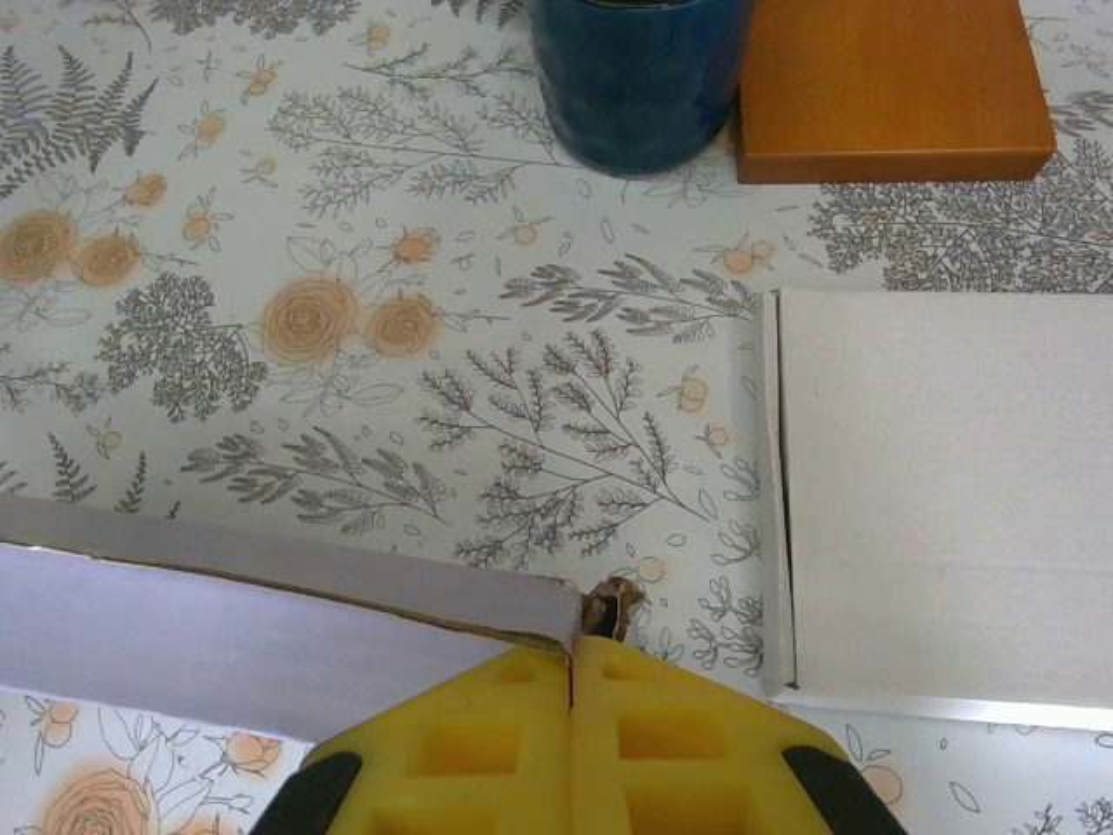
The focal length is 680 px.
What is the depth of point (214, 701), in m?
0.098
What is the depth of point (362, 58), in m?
0.337
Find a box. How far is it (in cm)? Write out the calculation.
Pixel: (936, 456)
Edges: (936, 294), (936, 715)
Size in pixels = 715 − 294 = 421 px
Real size ≈ 13.2 cm
Distance = focal length × real size ÷ size in pixels = 680 × 13.2 ÷ 421 = 21.3 cm
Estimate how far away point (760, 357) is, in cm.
25.8
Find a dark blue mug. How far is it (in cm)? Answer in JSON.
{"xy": [639, 77], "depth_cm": 24.0}
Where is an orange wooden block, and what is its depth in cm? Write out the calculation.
Pixel: (887, 91)
Edges: (741, 91), (1040, 91)
Size in pixels = 1040 − 741 = 299 px
Real size ≈ 11.9 cm
Distance = focal length × real size ÷ size in pixels = 680 × 11.9 ÷ 299 = 27.1 cm
